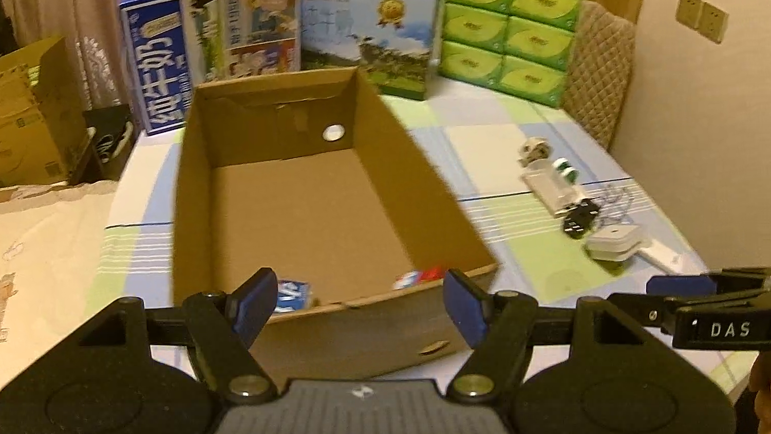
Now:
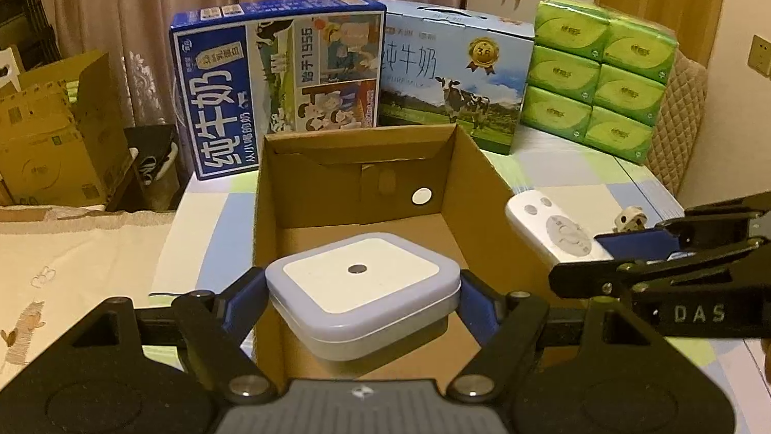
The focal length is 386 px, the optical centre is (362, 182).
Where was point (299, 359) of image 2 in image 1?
[225, 265]
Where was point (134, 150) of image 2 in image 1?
[91, 130]
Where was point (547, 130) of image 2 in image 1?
[464, 79]
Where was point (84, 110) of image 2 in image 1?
[45, 92]
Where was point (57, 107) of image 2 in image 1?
[20, 91]
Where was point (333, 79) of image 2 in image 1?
[257, 40]
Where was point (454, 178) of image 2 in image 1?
[360, 115]
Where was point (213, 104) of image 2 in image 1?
[157, 67]
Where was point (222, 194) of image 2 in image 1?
[165, 145]
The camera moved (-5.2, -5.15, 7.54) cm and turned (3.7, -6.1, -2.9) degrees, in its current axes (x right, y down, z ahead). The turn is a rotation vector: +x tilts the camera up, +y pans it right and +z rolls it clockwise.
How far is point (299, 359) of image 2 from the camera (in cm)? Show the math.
Same point in image 1: (225, 265)
Lens distortion: too large to triangulate
Estimated depth: about 31.6 cm
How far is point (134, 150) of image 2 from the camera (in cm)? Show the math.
Same point in image 1: (91, 130)
Lens distortion: too large to triangulate
Estimated depth: about 122.5 cm
